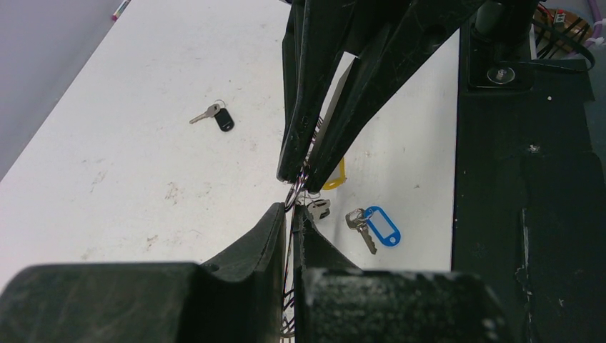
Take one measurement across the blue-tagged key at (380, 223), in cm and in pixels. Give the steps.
True size ≈ 4.8 cm
Endpoints: (369, 207), (395, 244)
Size in the image = √((395 − 369)² + (244 − 207)²) = 45 px
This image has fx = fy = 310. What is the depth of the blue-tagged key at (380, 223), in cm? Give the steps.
Depth = focal length × true size ÷ size in the image = 310 × 4.8 ÷ 45 = 33.1 cm
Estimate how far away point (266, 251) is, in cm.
8.8
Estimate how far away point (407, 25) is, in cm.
10.2
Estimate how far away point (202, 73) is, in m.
0.527
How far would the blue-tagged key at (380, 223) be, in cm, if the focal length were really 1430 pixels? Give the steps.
Depth = focal length × true size ÷ size in the image = 1430 × 4.8 ÷ 45 = 152.5 cm
